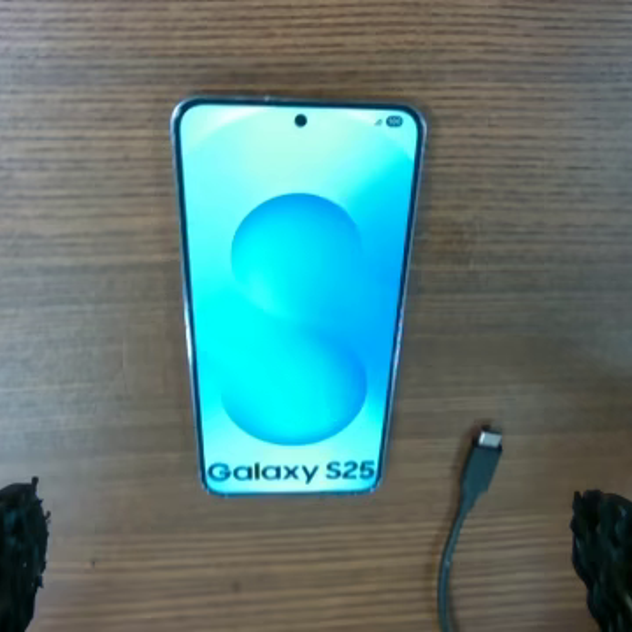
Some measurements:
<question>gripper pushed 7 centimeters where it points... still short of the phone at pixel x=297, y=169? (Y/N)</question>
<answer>Y</answer>
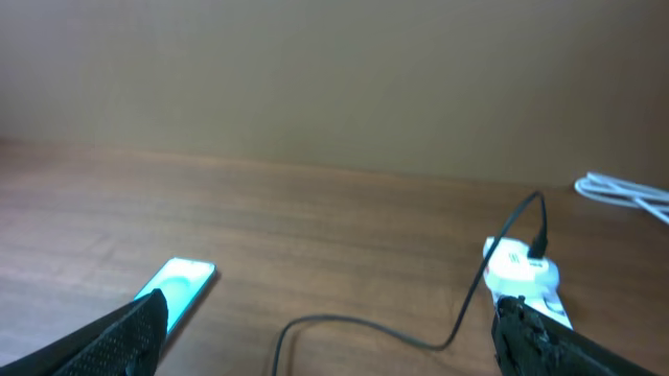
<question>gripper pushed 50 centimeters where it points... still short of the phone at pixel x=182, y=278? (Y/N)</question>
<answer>N</answer>
